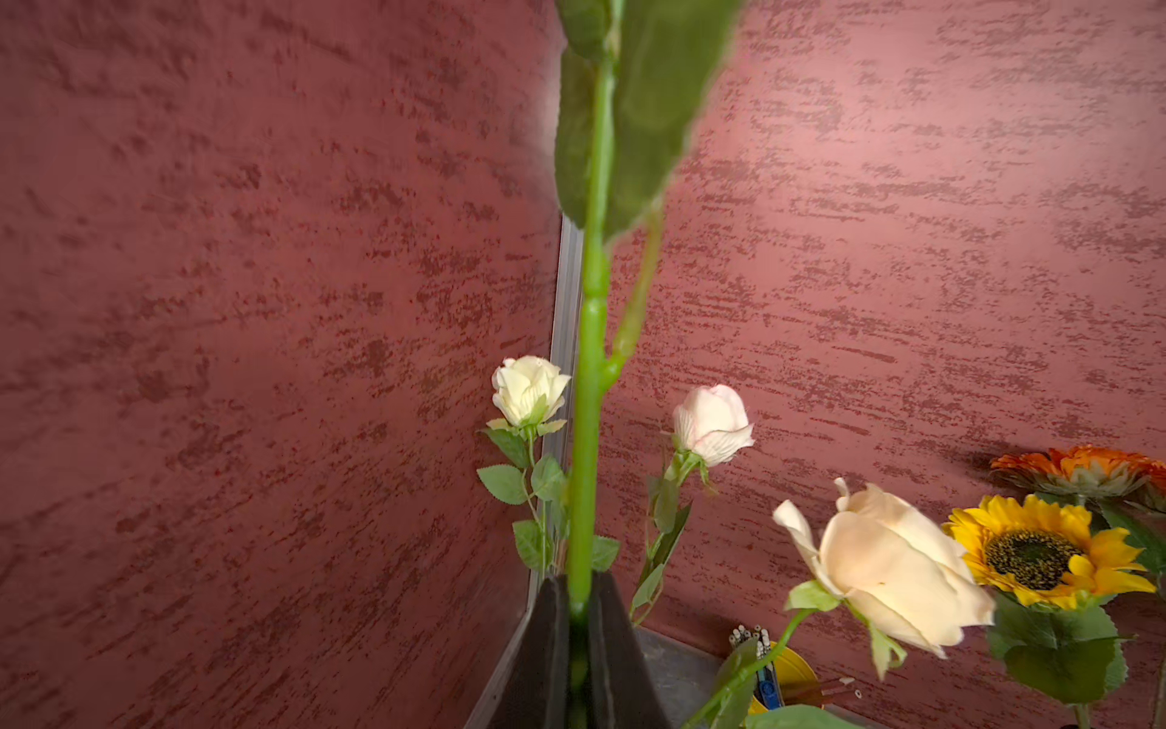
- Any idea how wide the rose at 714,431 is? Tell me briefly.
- The rose at 714,431: about 58 millimeters.
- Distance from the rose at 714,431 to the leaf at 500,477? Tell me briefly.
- approx 197 millimeters
